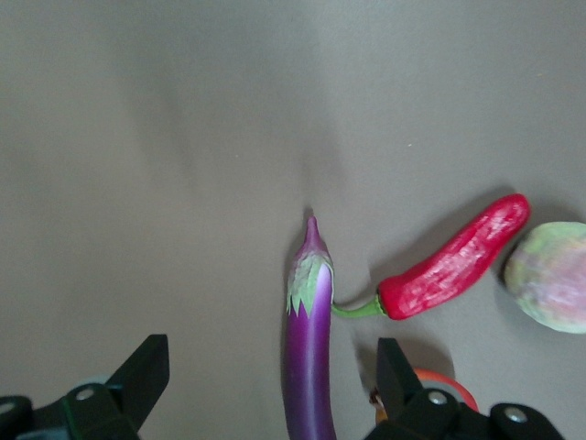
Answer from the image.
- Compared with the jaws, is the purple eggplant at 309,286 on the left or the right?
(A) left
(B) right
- B
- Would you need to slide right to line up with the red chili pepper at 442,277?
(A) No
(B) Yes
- B
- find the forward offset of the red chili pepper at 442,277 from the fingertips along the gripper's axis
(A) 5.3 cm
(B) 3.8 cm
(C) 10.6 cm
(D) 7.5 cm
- C
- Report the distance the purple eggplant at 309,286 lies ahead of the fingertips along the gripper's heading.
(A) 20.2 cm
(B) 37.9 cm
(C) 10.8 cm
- C
